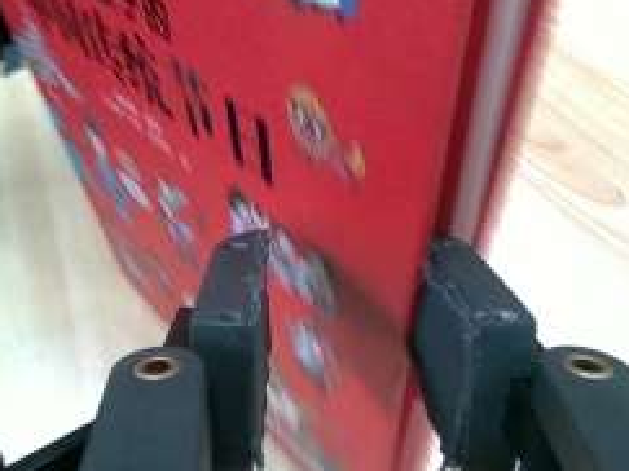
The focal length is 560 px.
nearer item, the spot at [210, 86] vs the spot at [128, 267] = spot at [210, 86]
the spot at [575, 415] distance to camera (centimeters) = 6
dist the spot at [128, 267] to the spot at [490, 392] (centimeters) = 25
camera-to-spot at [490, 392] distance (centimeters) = 8
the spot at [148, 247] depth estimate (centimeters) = 25
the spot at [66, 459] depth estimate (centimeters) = 6
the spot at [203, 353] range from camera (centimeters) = 7
